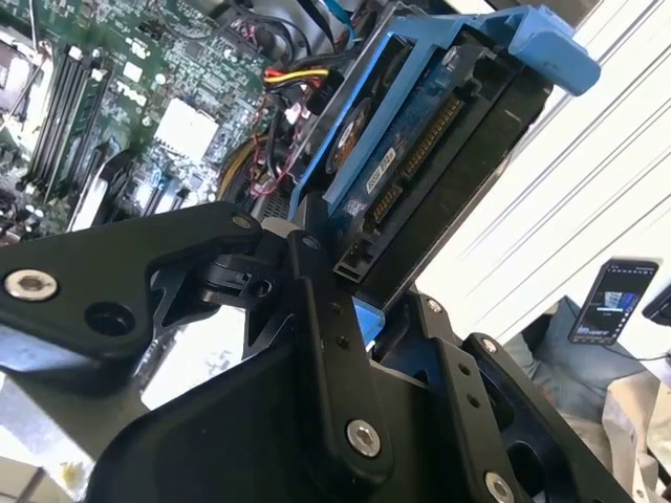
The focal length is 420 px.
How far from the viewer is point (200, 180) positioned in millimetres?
403

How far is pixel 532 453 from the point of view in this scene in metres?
0.09

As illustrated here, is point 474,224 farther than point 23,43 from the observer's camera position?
Yes

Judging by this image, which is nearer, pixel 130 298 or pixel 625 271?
pixel 130 298

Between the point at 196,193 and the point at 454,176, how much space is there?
1.145 feet

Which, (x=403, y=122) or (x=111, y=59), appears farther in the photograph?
(x=111, y=59)

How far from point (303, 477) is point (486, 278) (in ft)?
1.50

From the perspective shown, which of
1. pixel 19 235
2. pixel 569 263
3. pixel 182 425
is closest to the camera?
pixel 182 425

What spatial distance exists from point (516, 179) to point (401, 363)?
1.202 ft

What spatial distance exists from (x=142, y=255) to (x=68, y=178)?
39.1cm

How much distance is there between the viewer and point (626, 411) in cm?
82.4

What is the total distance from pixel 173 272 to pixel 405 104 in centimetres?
8.7

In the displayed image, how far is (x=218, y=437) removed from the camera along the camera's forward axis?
61 mm

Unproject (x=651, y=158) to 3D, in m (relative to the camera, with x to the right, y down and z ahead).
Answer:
(0.311, -0.090, 0.402)

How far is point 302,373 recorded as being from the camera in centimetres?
7.6

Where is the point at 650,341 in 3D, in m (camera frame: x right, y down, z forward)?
(0.519, 0.149, 0.674)

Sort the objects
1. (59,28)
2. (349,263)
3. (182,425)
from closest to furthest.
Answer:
1. (182,425)
2. (349,263)
3. (59,28)

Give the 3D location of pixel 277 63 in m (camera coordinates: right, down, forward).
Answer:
(-0.049, -0.161, 0.354)

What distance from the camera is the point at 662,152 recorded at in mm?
398

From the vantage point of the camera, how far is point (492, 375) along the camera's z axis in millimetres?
107

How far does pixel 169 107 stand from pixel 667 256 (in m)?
0.67

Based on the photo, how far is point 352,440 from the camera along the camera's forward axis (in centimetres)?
6.3

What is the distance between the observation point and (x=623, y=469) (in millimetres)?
770
